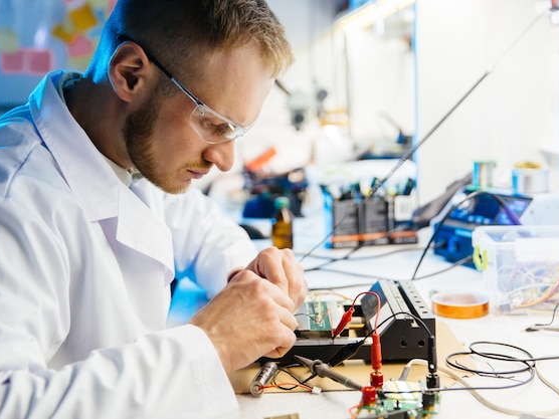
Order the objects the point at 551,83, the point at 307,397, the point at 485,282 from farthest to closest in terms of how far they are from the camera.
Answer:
the point at 551,83
the point at 485,282
the point at 307,397

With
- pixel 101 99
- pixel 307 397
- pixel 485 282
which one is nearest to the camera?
pixel 307 397

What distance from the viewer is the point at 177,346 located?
2.70 ft

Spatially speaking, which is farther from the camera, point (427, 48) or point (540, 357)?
point (427, 48)

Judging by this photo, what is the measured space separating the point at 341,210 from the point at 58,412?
1.37 m

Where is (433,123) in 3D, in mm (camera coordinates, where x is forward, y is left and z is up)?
(2084, -543, 304)

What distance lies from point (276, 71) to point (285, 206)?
0.99m

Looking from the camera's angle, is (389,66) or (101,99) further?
(389,66)

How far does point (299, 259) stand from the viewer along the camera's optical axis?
187 cm

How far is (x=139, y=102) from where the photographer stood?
1.07 meters

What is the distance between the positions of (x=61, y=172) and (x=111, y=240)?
5.8 inches

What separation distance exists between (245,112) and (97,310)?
436mm

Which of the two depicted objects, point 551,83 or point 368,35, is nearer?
point 551,83

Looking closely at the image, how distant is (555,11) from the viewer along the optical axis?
5.79 ft

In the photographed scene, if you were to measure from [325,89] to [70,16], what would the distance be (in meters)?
1.41

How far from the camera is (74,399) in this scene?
0.74 metres

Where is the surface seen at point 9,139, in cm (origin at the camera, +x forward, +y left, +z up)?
(100, 46, 12)

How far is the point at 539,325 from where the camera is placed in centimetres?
120

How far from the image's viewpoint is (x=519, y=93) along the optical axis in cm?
202

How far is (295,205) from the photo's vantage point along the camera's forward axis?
2626mm

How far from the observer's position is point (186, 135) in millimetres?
1070

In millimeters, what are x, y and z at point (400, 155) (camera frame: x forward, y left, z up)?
(3099, -634, 284)

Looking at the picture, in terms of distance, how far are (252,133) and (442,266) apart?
70.1 inches
